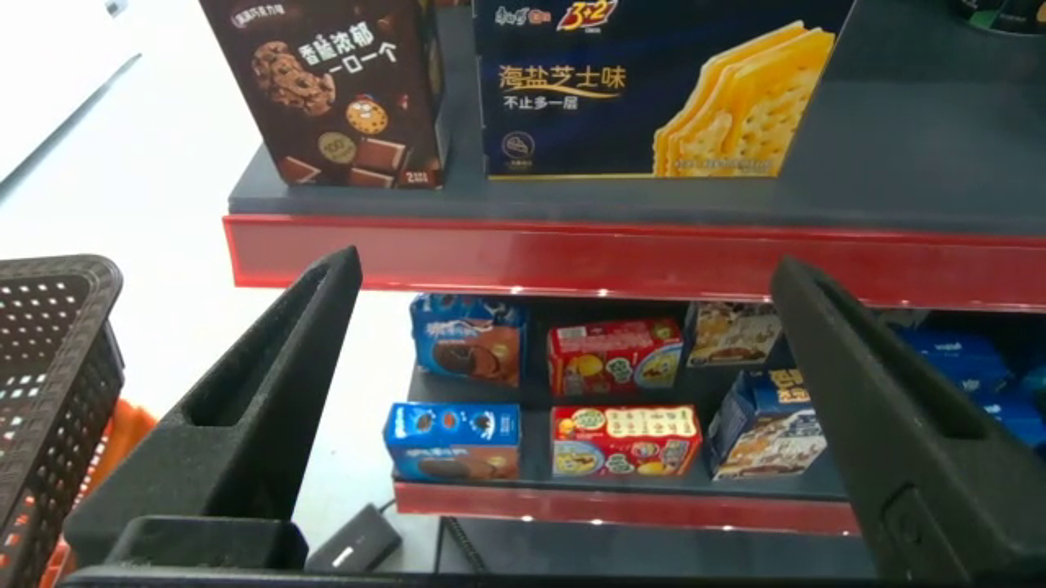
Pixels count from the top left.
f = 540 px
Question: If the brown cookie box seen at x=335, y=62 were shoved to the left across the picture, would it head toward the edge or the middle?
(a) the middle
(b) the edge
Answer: (b)

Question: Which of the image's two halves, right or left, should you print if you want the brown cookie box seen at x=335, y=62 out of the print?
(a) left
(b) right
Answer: (b)

